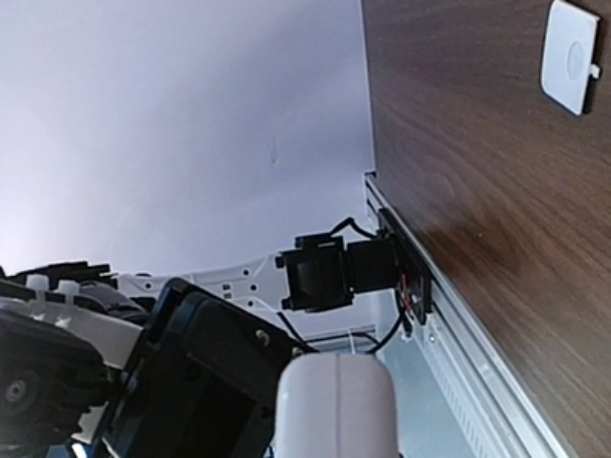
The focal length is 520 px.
Operator: What's nearer the camera in this picture, the spot at (25, 218) or the spot at (510, 245)? Reply in plain English.
Robot: Of the spot at (25, 218) and the spot at (510, 245), the shallower in depth is the spot at (510, 245).
Operator: Estimate, in the real 3D scene, the distance from the spot at (104, 164) to the spot at (510, 245). Reply in plain English.
Robot: The distance separating the spot at (104, 164) and the spot at (510, 245) is roughly 61.9 cm.
Operator: Between the spot at (144, 426) and the spot at (104, 164), which is nearer the lens? Reply in plain English.
Robot: Between the spot at (104, 164) and the spot at (144, 426), the one closer to the camera is the spot at (144, 426).
Operator: How far back from the lens is the spot at (135, 37)? Reply in plain English.
Robot: Along the camera's viewing axis, the spot at (135, 37) is 68.0 cm out.
